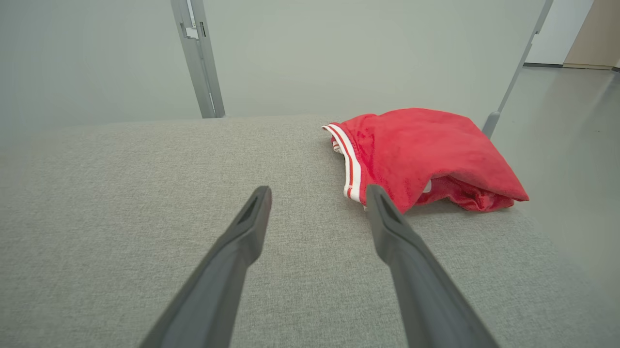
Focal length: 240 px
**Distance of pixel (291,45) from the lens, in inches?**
Its depth is about 25.9 inches.

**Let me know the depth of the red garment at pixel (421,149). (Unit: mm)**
It's roughly 254 millimetres from the lens.

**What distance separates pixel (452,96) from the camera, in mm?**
Maybe 815 millimetres.

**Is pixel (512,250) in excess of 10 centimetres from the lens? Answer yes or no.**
yes

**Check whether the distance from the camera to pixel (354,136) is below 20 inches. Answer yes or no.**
yes

